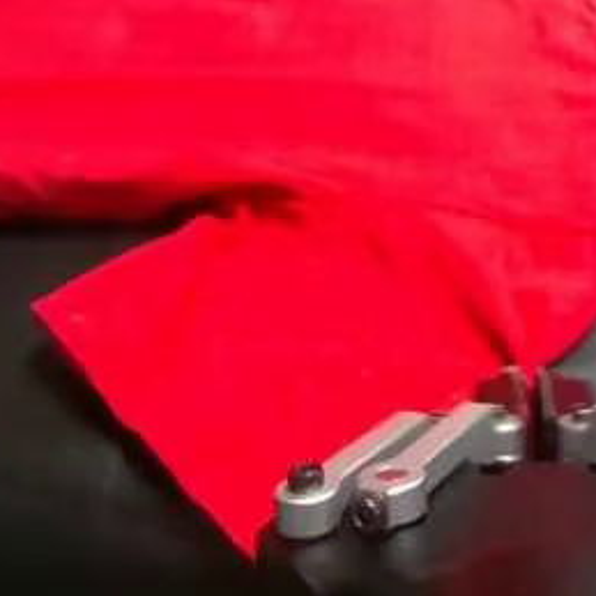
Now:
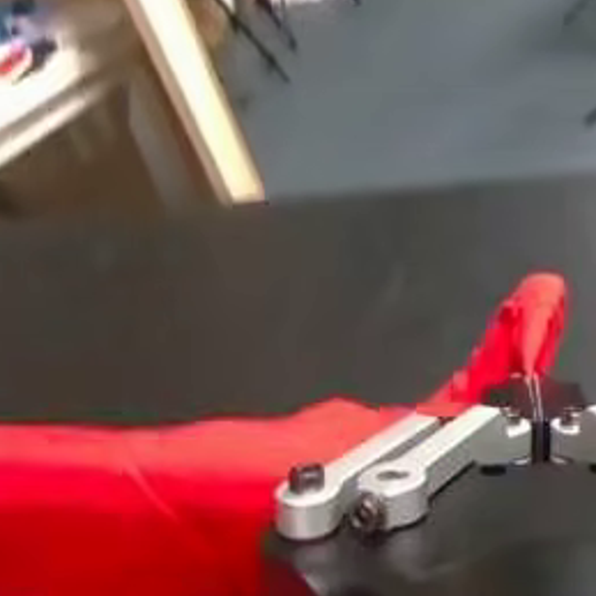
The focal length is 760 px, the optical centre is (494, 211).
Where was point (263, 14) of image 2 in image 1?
out of view
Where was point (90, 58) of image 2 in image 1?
out of view
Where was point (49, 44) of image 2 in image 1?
out of view
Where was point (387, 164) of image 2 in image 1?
out of view
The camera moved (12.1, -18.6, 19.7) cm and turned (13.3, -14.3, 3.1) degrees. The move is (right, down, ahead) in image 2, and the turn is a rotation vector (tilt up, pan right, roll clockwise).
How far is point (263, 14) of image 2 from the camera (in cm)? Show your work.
Match in image 1: out of view, so can't triangulate
Estimated depth ≈ 411.8 cm
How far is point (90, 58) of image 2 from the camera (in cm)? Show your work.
Match in image 1: out of view, so can't triangulate
Estimated depth ≈ 100.8 cm
